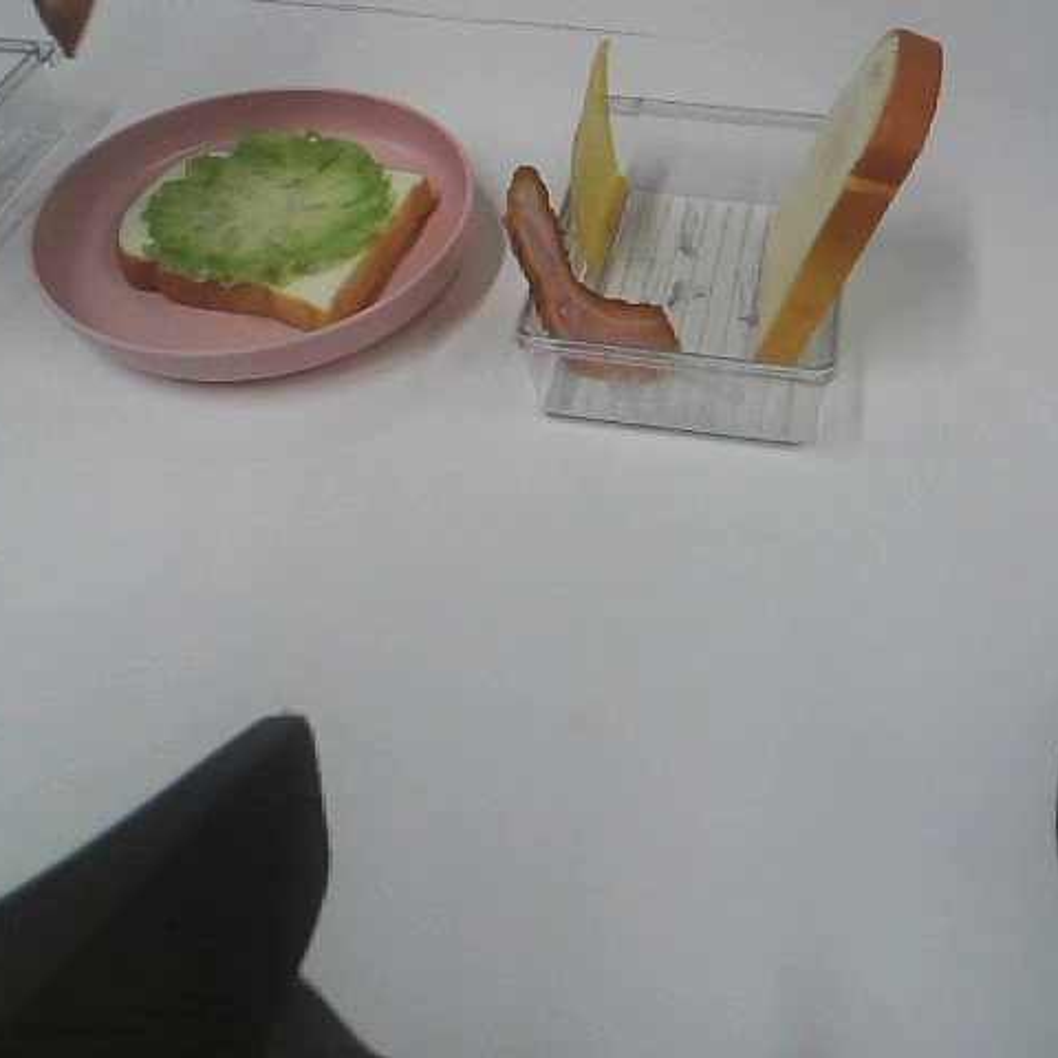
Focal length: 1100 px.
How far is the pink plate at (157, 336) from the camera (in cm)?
48.9
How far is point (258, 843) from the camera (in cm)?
10.2
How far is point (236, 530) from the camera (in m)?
0.441
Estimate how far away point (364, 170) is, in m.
0.548
